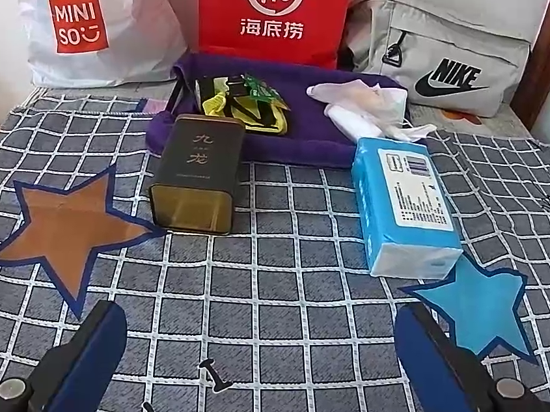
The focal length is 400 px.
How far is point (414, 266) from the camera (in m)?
0.37
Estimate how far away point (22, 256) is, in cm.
34.8
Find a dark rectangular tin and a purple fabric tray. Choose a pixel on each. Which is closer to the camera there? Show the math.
Dark rectangular tin: at (197, 170), depth ≈ 37.3 cm
Purple fabric tray: at (298, 144), depth ≈ 46.6 cm
Compare the depths: 37.3 < 46.6
Answer: dark rectangular tin
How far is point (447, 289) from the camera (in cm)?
37.2
